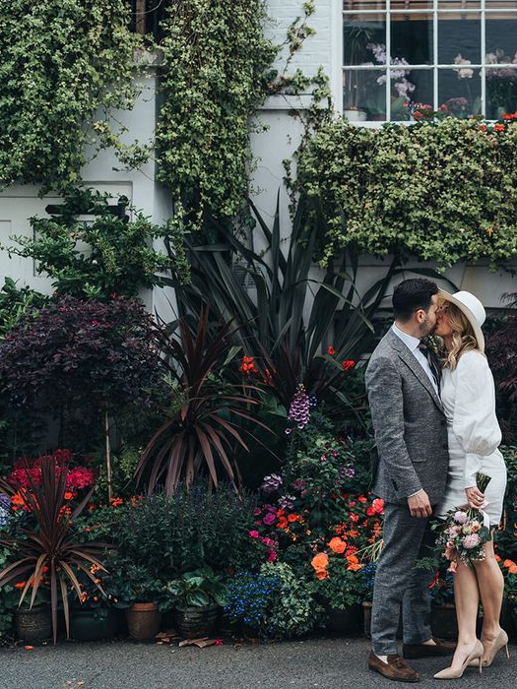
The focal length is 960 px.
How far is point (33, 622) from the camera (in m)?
5.406
